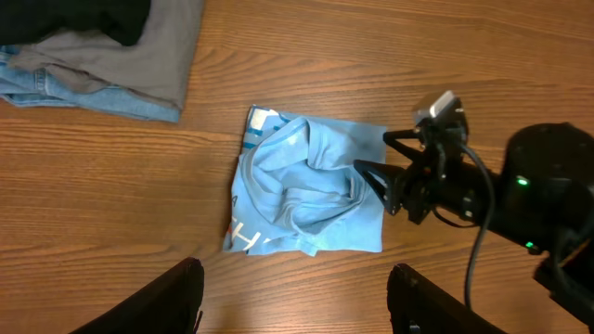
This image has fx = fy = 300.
If this photo were cut into a left photo and a right photo, which one, left or right, would the black garment at (x=32, y=18) mostly fit into? Left
If you stood beside the camera facing the same way as the lens, which side is the gray garment at (x=94, y=64) on, left or right? Left
